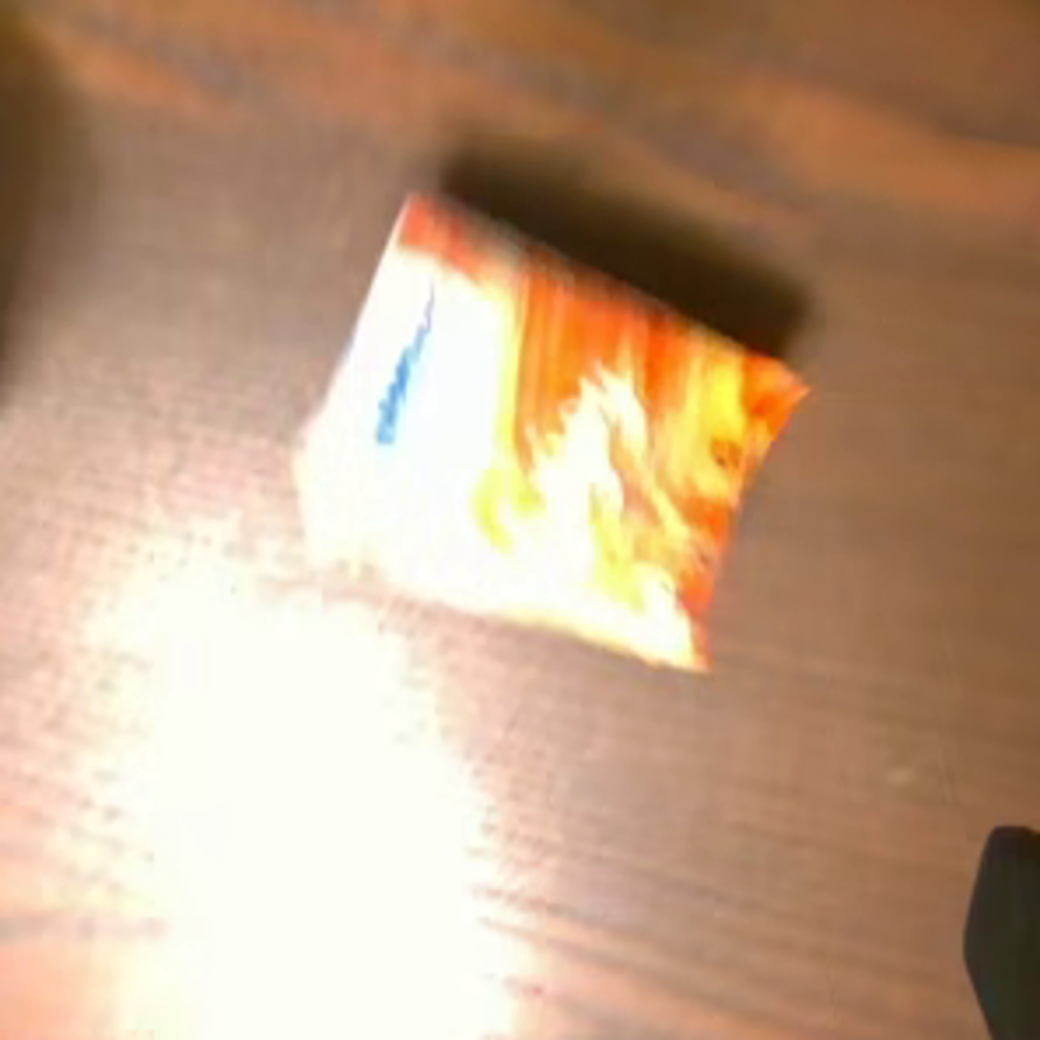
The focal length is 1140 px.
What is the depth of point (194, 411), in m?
0.23
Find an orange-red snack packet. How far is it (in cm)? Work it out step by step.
Position in the image: (544, 428)
Edges: (343, 362), (732, 521)
Size in the image = sqrt((732 - 343)^2 + (521 - 362)^2) = 420 px
Real size ≈ 7.2 cm
Depth = focal length * real size / size in the image = 1140 * 7.2 / 420 = 19.5 cm
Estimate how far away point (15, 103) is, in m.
0.22
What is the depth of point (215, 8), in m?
0.20
